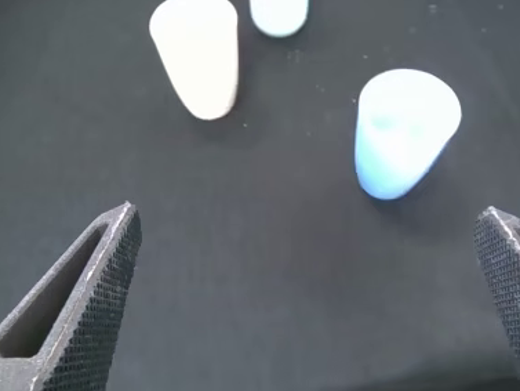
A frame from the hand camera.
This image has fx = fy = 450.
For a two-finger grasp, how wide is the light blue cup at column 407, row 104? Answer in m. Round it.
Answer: I'd estimate 0.07 m.
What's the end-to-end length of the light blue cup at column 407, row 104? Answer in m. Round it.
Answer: close to 0.11 m
